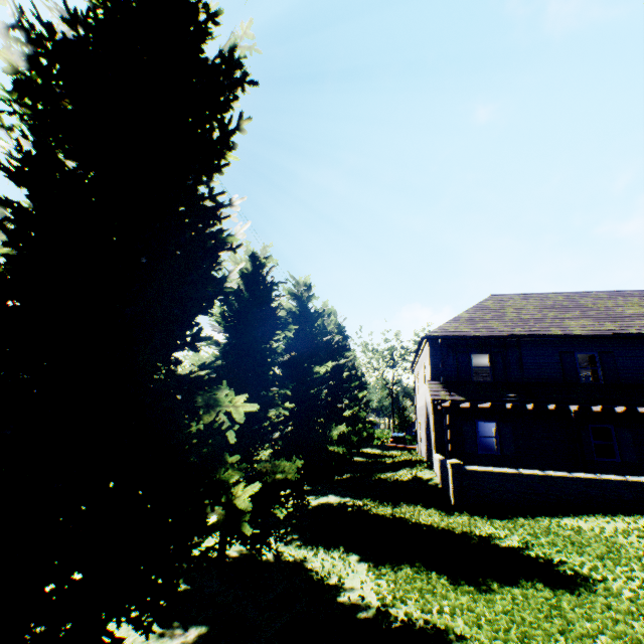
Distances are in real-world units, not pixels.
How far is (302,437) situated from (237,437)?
4.85 meters

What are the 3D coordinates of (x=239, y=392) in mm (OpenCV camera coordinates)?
(-2211, 1912, 8680)

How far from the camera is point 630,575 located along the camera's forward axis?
609 cm

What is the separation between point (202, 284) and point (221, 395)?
5.86 feet

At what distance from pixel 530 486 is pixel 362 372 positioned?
37.0 m

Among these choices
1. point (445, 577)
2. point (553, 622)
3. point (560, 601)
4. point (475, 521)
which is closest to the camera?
point (553, 622)

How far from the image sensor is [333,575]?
7812 millimetres

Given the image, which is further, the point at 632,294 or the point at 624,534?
the point at 632,294

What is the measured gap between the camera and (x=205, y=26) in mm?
5812

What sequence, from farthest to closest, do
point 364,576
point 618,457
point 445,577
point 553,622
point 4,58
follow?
point 618,457
point 364,576
point 445,577
point 553,622
point 4,58

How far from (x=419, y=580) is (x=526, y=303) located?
19.4 meters

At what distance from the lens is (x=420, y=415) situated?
77.2ft

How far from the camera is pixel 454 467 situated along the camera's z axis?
11.5 metres

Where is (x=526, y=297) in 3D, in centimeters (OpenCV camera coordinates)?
(1401, -169, 2203)

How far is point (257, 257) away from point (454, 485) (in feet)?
34.3

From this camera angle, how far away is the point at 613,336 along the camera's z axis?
1595 cm

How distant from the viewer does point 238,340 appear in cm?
943

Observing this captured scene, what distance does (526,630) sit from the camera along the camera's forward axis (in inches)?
192

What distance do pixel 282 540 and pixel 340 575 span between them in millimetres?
1797

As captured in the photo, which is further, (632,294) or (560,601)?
(632,294)

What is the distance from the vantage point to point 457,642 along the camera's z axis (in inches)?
191

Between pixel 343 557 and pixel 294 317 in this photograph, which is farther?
pixel 294 317

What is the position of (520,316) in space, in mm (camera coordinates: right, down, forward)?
(11804, -329, 19125)
